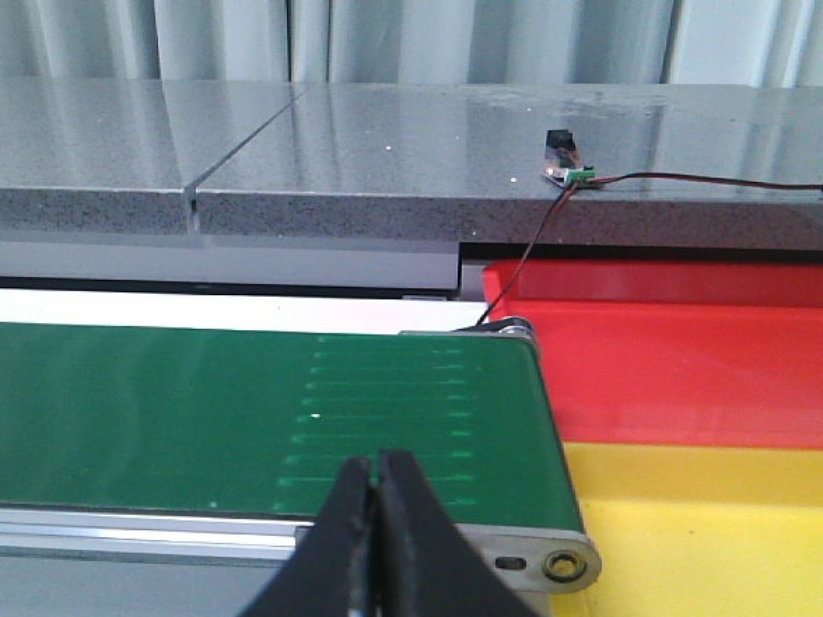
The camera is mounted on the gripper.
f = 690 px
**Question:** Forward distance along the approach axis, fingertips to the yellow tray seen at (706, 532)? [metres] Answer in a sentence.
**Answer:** The yellow tray seen at (706, 532) lies ahead of the gripper tips, along the gripper axis, by 0.193 m.

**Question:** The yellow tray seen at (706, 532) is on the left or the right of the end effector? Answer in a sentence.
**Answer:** From the hand's current position, the yellow tray seen at (706, 532) is to the right.

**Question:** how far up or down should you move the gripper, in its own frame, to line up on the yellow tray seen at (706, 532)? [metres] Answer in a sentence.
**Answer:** The up/down offset of the yellow tray seen at (706, 532) from the tool axis, in the tool frame, is 0.151 m down.

